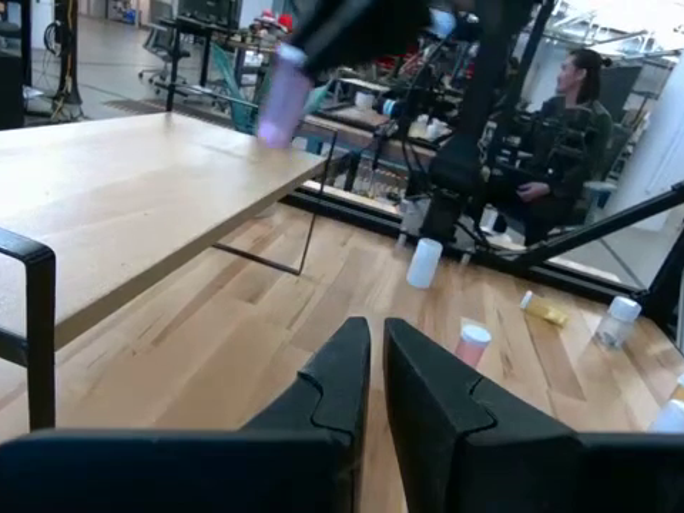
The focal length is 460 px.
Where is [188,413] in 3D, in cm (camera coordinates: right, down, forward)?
(-10.9, 11.2, 32.7)

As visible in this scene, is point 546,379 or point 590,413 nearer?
point 590,413

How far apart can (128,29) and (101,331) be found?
534.2 centimetres

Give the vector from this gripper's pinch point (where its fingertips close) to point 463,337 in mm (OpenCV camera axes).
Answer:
(98, 52, 301)

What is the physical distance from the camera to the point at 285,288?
528 millimetres

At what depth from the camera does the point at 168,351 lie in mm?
381

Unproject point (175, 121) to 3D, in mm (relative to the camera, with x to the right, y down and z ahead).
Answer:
(-174, -141, 484)

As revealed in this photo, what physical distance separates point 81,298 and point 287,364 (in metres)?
0.246

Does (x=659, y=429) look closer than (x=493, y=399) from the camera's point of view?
No

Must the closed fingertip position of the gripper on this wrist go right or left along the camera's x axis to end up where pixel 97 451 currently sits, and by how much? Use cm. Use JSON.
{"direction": "left", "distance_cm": 2.8}

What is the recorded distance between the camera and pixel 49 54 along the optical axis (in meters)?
3.913

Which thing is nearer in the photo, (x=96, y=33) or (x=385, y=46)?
(x=385, y=46)

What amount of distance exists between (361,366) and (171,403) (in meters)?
0.296

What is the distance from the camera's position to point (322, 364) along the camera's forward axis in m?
0.079

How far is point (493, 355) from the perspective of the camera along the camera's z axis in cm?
50.4

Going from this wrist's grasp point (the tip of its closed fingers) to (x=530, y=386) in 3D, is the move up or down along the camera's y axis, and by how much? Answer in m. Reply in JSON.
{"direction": "down", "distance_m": 0.112}

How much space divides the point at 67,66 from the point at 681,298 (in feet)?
14.546

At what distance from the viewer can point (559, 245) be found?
0.712m

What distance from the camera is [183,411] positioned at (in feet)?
1.072

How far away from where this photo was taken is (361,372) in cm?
7.6

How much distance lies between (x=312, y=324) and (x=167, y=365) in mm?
154

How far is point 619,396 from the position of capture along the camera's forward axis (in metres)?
0.491

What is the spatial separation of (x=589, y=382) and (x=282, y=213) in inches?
19.11

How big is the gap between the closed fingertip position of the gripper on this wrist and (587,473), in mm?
74

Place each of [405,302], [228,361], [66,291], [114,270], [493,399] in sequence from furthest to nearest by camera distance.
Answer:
[405,302] → [228,361] → [114,270] → [66,291] → [493,399]

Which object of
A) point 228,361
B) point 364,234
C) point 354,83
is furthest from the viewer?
point 354,83

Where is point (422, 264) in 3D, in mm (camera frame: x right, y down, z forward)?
(105, 10, 605)
